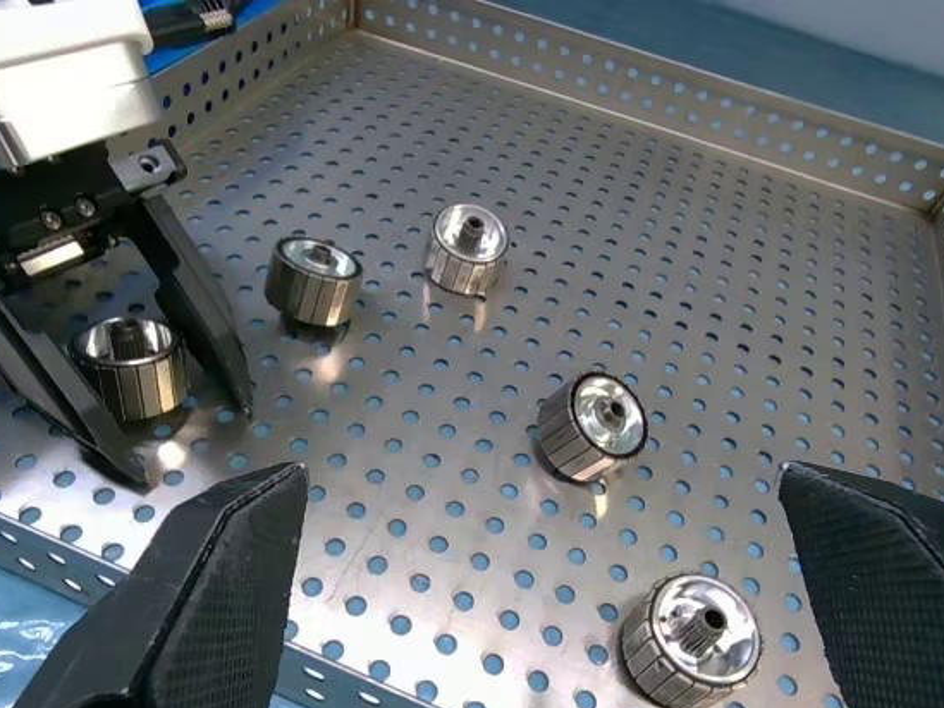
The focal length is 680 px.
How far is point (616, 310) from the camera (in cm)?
31.9
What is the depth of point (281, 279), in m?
0.263
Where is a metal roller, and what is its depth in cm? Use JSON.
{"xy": [692, 643], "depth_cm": 19.5}
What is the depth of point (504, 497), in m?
0.243
